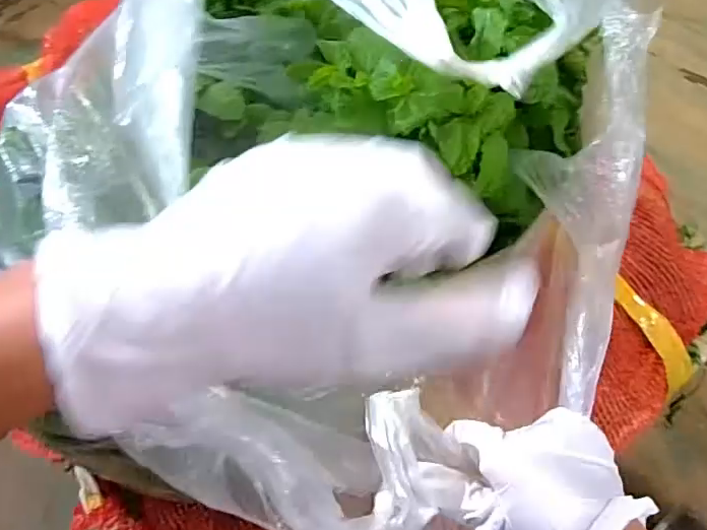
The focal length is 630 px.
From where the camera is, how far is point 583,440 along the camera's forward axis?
0.311 meters

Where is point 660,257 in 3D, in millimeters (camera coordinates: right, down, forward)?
(291, -10, 541)

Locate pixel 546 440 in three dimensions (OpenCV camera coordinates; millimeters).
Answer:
(102, 92, 308)

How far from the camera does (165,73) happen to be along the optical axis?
0.360 metres

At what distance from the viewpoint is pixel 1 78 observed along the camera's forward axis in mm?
850

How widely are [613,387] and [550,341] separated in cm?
10.8

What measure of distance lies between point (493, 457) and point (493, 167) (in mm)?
193

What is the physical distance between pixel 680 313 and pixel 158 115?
0.480 metres

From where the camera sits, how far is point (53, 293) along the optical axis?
0.160 metres

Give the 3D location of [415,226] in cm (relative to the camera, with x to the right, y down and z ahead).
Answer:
(1.9, -1.2, 18.8)

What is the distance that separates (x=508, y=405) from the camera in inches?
15.43

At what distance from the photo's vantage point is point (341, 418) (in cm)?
34.5

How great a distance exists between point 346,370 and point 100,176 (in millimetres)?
196

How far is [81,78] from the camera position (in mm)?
353

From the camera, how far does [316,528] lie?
0.264 m

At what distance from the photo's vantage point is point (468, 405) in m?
0.393
